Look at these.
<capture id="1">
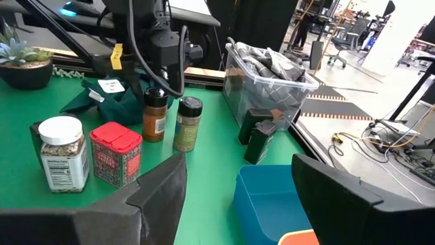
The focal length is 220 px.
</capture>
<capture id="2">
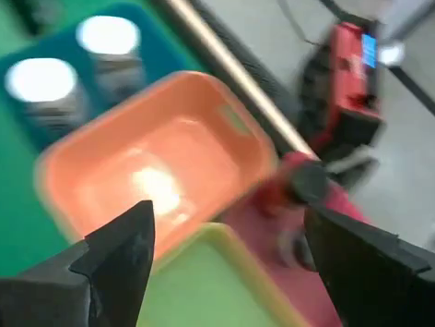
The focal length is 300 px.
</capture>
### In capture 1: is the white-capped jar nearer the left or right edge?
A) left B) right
A

